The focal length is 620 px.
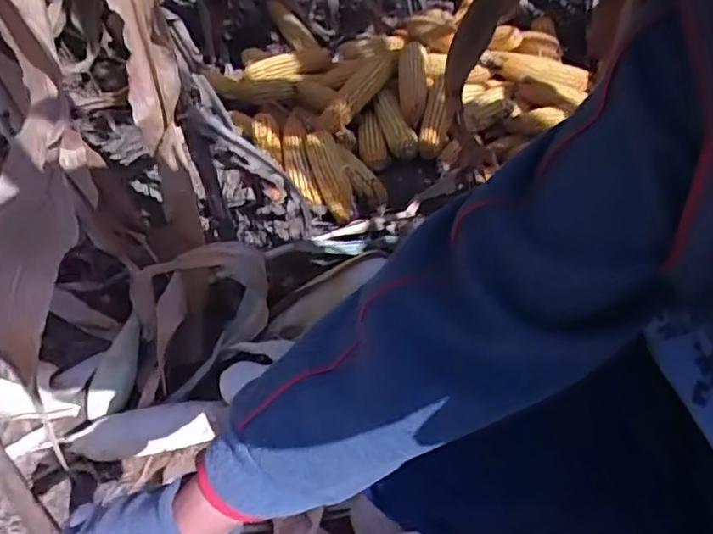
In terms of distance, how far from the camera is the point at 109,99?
4.798ft

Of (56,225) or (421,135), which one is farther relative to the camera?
(421,135)

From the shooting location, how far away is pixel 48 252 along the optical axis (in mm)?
531

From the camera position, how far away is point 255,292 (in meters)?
0.794

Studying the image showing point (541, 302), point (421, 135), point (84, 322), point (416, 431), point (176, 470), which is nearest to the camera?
point (541, 302)

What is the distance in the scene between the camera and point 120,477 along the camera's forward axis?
77.5 centimetres

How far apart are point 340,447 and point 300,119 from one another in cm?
95.1

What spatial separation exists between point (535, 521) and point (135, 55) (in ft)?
2.001

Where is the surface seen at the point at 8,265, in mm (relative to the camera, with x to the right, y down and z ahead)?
(-295, -1, 527)

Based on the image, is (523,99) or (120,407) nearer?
(120,407)

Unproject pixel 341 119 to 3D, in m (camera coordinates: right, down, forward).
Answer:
(-0.029, -0.283, 1.195)

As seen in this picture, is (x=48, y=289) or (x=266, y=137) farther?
(x=266, y=137)

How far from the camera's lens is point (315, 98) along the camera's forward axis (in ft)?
4.022

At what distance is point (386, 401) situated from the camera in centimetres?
33.8

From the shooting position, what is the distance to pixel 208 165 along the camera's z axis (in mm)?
850

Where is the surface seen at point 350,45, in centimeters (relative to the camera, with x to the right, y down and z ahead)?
(-1.4, -50.5, 141.4)

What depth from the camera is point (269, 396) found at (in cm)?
36.0

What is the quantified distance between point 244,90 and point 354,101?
28.1 cm

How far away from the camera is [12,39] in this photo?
0.534 metres

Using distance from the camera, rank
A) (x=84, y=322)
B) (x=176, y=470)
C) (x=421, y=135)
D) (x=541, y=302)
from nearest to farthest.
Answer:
(x=541, y=302)
(x=176, y=470)
(x=84, y=322)
(x=421, y=135)

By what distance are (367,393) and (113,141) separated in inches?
46.41

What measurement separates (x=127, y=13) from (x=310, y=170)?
48.4cm

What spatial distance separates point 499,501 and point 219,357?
1.537 ft
